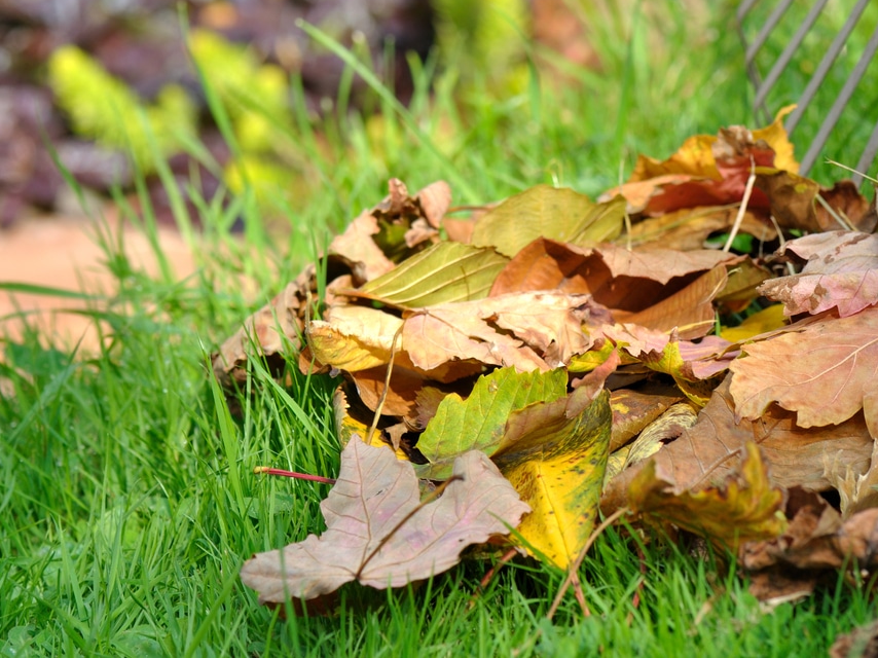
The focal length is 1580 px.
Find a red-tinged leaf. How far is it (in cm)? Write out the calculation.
Position in the image: (389, 527)
Edge pixels: (244, 579), (508, 483)
Size in the image = sqrt((508 - 244)^2 + (579 - 483)^2) = 281 px
True size ≈ 9.2 cm
Distance = focal length * true size / size in the image = 1580 * 9.2 / 281 = 51.7 cm
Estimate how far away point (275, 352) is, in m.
0.623
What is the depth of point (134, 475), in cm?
63.2
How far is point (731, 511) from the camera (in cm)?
48.9
